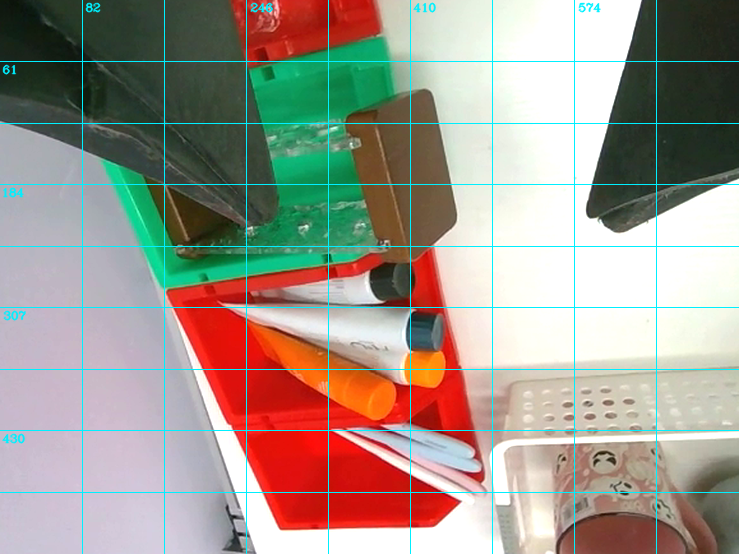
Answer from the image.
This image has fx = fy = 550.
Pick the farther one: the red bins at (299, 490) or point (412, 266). red bins at (299, 490)
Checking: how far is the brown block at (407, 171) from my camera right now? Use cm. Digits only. 28.0
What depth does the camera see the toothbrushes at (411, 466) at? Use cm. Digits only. 46.0
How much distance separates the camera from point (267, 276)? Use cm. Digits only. 36.7
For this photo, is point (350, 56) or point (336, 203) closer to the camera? point (350, 56)
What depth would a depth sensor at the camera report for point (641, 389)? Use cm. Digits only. 39.6
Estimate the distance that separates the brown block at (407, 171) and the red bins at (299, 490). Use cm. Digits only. 33.9
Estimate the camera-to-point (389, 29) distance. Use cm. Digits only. 35.5
